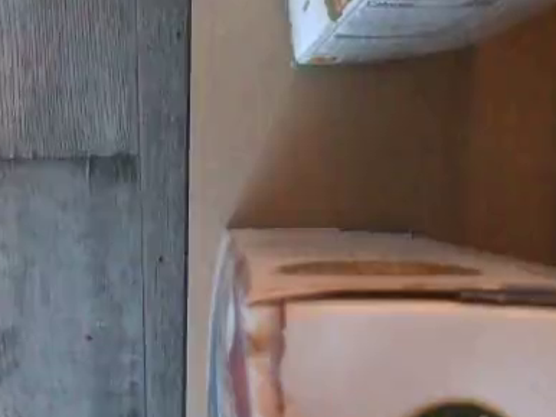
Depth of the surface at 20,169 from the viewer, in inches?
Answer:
Its depth is about 14.9 in.
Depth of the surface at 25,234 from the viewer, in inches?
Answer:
Its depth is about 14.9 in.
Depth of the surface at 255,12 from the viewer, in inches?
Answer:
Its depth is about 12.2 in.
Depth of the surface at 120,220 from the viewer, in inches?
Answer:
Its depth is about 15.1 in.
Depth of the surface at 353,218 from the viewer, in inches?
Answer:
Its depth is about 12.3 in.
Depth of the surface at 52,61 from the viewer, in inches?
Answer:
Its depth is about 15.0 in.
